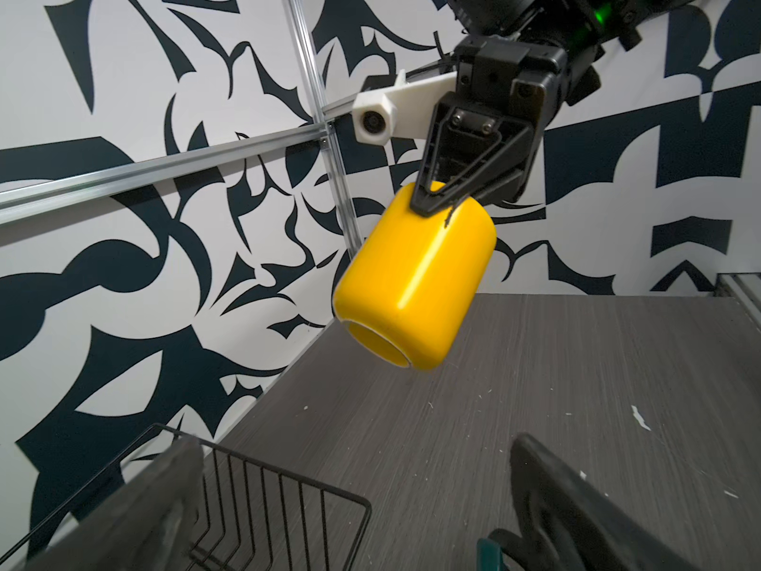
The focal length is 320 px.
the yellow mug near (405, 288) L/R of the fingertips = Right
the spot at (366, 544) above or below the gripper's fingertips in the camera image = Below
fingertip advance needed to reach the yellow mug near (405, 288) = 3.9 inches
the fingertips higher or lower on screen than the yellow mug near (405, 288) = Lower
